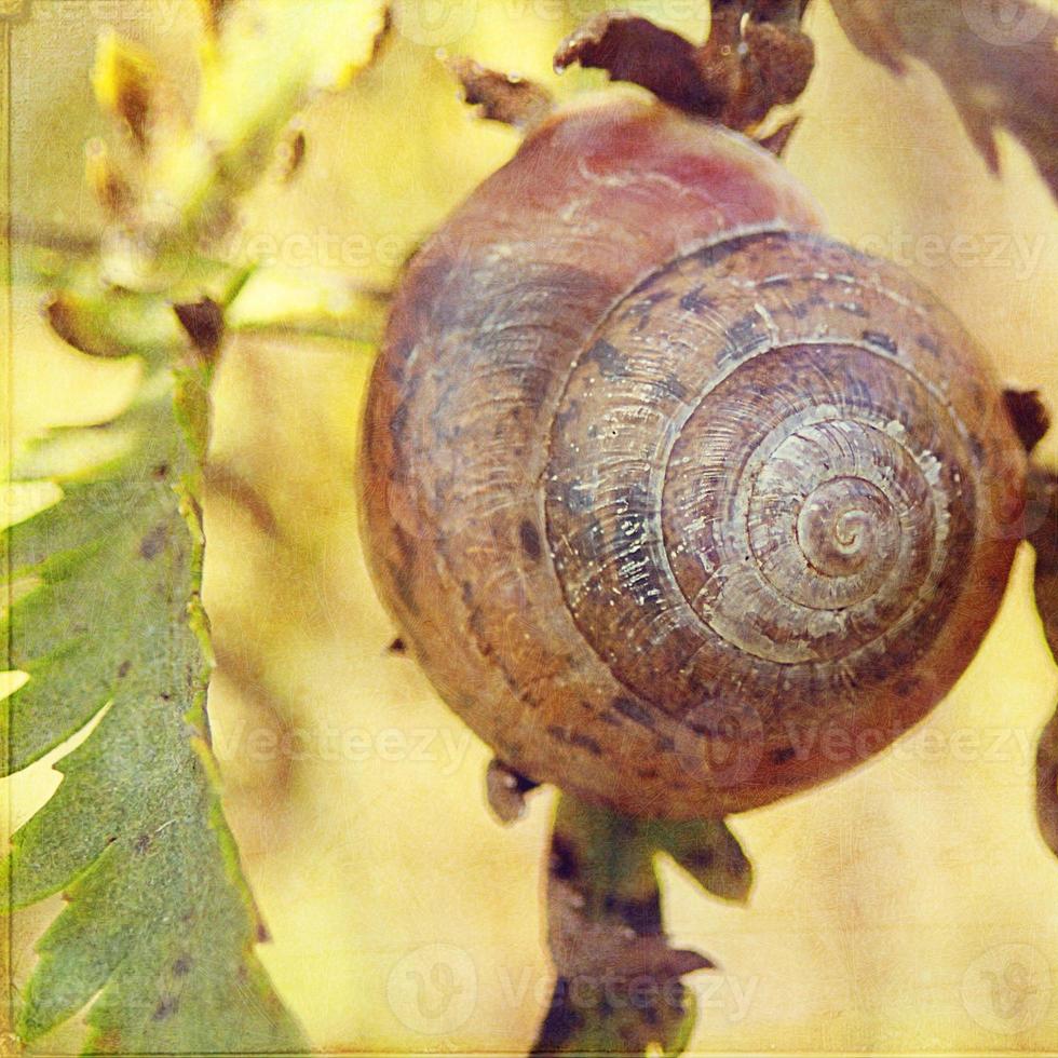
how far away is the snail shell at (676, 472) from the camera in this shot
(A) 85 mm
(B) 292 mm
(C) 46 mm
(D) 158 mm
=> (C)
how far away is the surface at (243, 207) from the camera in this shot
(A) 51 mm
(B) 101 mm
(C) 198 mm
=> (A)
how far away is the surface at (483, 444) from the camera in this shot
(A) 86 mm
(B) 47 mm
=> (B)
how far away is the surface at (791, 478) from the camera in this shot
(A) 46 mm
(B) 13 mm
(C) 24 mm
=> (A)
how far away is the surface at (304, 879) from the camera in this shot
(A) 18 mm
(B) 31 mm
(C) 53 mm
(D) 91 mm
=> (C)
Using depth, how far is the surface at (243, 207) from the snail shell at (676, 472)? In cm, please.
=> 1.6 cm
